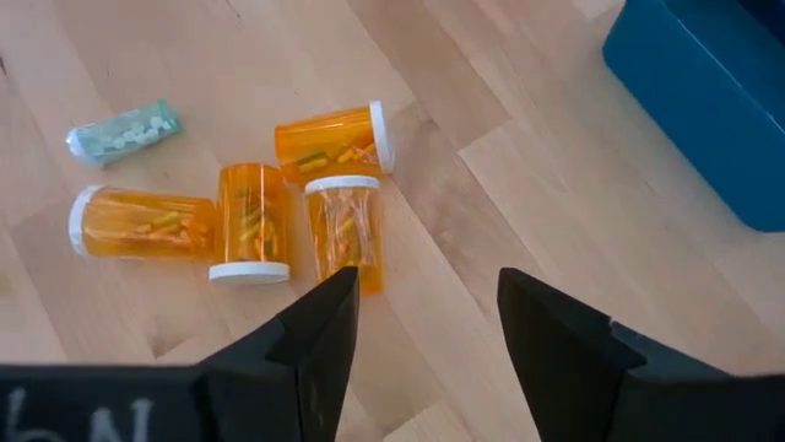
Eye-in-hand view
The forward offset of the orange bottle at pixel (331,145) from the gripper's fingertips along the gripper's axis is 141 millimeters.
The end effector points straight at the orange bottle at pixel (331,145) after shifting 46 millimeters left and 15 millimeters up.
